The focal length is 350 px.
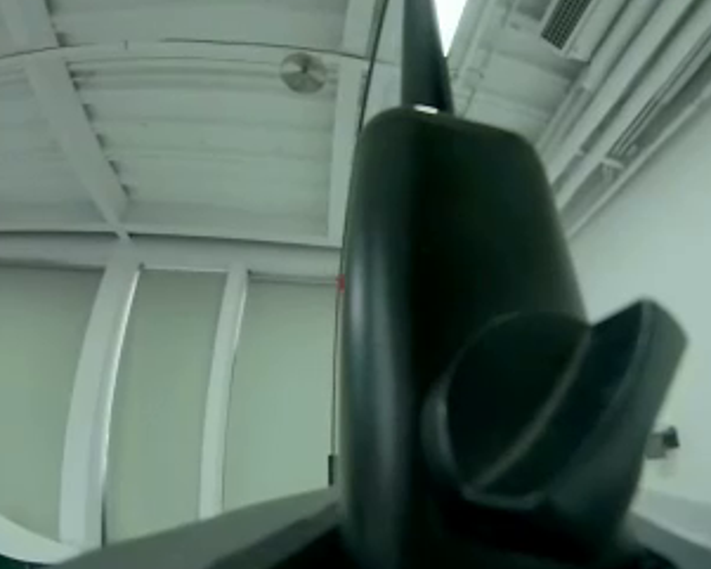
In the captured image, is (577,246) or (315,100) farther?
(577,246)

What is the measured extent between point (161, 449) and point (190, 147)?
1.84 metres

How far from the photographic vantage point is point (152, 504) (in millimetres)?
1929

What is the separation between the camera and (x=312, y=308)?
2.67m

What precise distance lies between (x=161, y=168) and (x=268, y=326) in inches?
49.82

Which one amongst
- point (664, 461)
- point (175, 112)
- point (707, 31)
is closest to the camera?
point (707, 31)

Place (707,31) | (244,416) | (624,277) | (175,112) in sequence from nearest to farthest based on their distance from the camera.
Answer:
(707,31)
(624,277)
(175,112)
(244,416)

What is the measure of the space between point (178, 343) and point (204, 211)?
0.94 meters

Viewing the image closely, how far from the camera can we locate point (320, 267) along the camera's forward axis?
2.69 metres

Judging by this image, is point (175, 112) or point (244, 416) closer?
point (175, 112)

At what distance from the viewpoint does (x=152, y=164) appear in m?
2.24

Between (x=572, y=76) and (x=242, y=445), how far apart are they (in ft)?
9.24

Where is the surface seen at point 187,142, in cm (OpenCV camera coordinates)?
(-102.3, -83.7, 208.3)

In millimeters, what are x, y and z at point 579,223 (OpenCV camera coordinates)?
(1403, -420, 1955)

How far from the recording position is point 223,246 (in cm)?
270.1

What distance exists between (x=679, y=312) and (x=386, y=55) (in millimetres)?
1848

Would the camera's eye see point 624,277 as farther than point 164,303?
No

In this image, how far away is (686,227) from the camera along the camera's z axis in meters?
1.20

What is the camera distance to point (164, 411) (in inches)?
86.81

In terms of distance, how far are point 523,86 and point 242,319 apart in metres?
2.29

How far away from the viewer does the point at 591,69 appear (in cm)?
121.0

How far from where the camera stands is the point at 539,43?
4.449ft

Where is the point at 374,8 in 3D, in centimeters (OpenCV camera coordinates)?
(1.9, -109.2, 124.1)
